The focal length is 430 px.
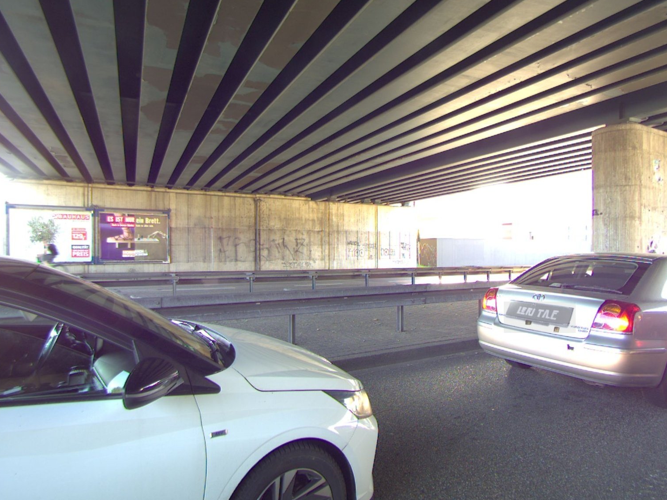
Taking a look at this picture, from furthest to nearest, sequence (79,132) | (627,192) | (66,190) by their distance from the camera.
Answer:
(66,190), (79,132), (627,192)

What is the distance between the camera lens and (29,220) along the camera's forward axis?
20.5 meters

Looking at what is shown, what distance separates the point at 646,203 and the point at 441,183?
1508 cm

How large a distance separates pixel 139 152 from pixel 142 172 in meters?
5.01

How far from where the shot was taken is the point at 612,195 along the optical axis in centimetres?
1269

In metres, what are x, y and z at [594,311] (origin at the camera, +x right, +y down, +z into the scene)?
(2.43, 0.55, 4.22)

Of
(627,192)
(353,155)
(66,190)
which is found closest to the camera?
(627,192)

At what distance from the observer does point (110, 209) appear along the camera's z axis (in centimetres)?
2253

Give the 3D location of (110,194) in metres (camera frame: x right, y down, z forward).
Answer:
(-11.99, -2.87, 22.58)

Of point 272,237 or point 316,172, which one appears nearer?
point 316,172

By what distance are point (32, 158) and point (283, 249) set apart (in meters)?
14.8

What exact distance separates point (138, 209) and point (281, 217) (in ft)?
29.3

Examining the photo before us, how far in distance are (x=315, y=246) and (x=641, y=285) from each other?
2577cm

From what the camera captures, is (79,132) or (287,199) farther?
(287,199)

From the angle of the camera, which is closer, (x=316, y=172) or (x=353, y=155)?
(x=353, y=155)

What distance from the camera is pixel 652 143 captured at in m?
13.3

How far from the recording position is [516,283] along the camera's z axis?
16.1ft

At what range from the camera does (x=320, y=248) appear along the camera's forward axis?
30.0 meters

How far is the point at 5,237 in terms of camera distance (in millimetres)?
19930

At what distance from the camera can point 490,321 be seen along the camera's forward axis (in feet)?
16.3

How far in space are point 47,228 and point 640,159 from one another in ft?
80.3

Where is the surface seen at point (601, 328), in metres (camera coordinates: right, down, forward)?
(2.43, 0.68, 4.11)

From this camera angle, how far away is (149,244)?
77.8ft
